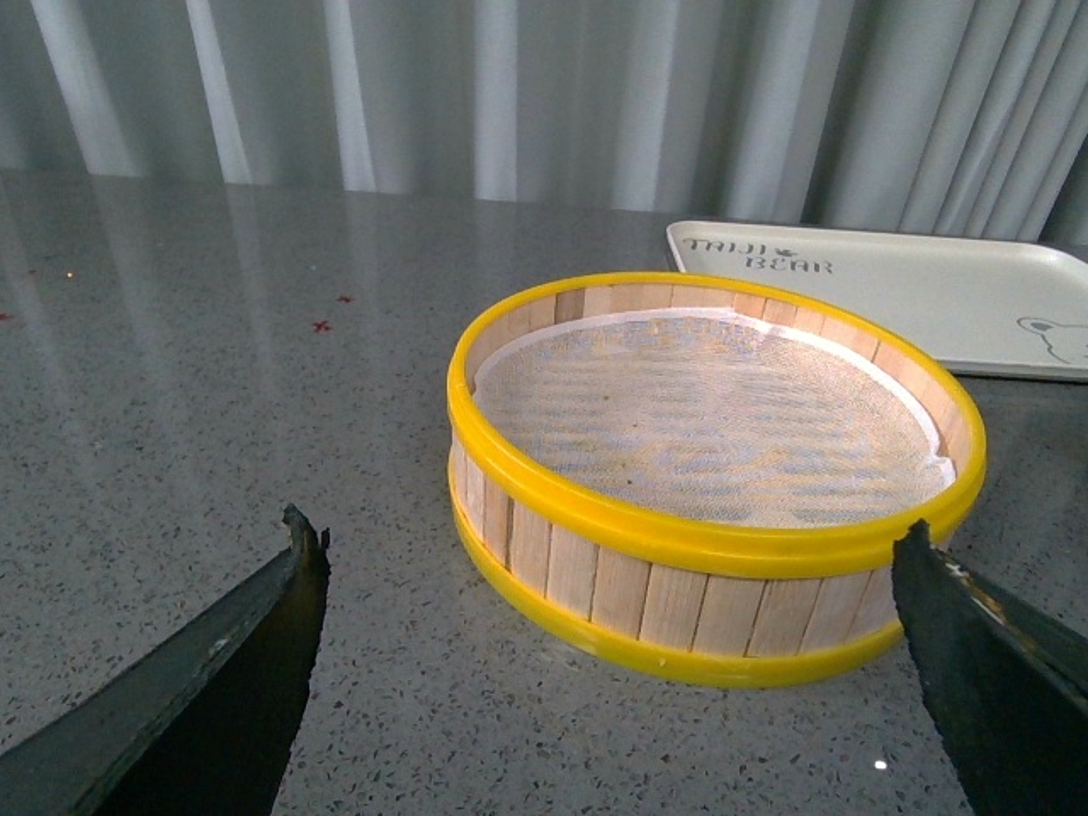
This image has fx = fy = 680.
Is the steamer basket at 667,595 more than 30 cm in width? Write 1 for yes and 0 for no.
0
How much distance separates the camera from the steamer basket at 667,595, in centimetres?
21.5 cm
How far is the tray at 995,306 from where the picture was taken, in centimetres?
55.9 cm
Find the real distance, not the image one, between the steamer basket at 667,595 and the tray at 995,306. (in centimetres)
50.4 cm
